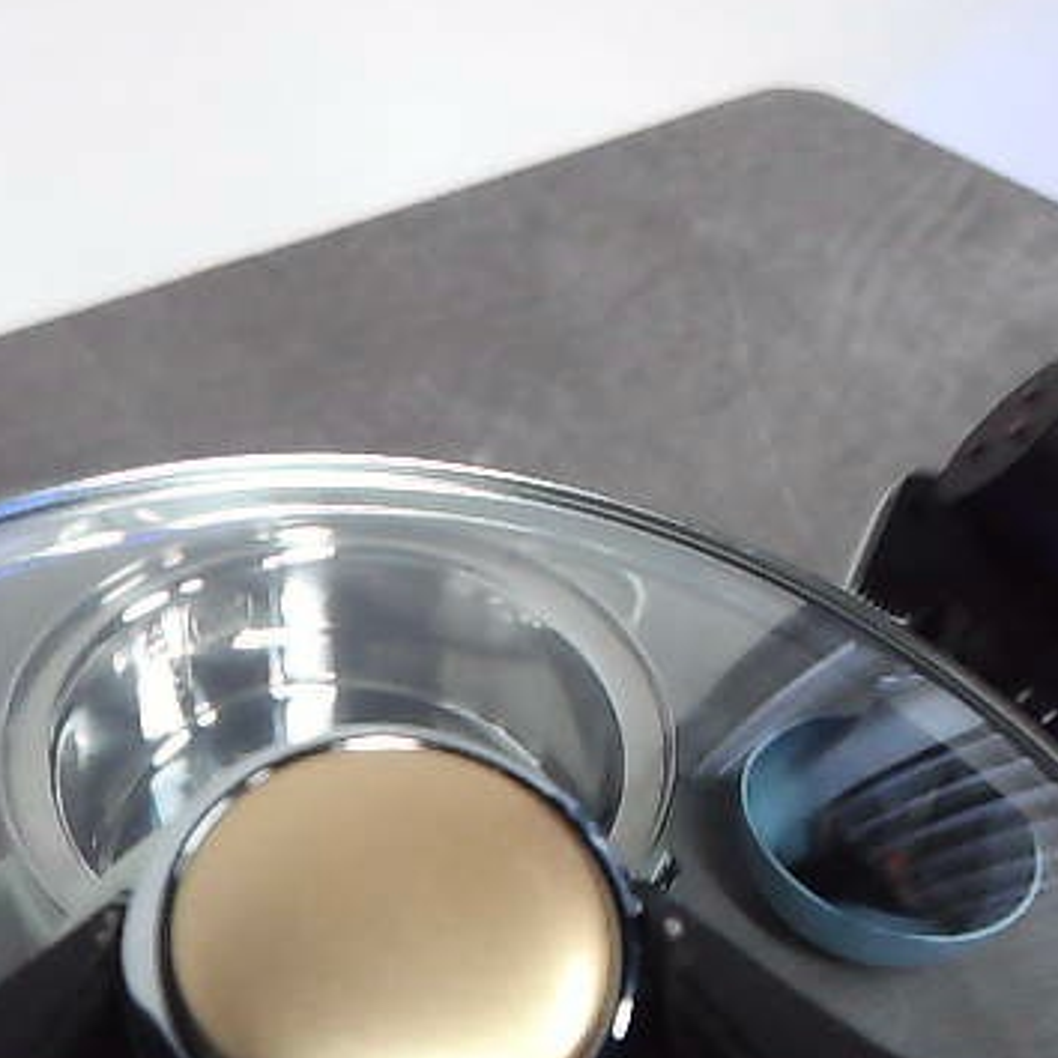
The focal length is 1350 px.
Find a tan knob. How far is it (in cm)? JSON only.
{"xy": [396, 936], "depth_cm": 10.4}
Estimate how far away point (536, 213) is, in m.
1.008
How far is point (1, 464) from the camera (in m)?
0.789
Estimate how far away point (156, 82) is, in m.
0.850
